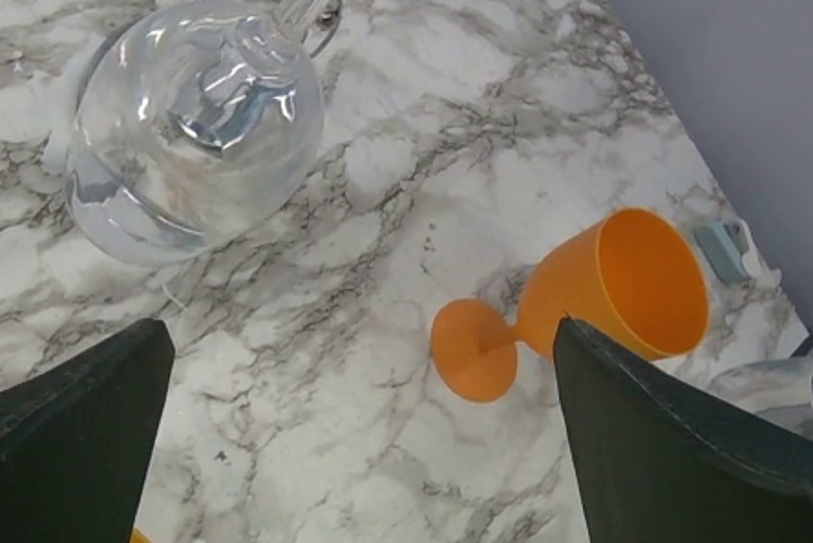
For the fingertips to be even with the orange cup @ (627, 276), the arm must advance 18 cm.
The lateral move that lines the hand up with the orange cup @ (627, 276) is 15 cm right.
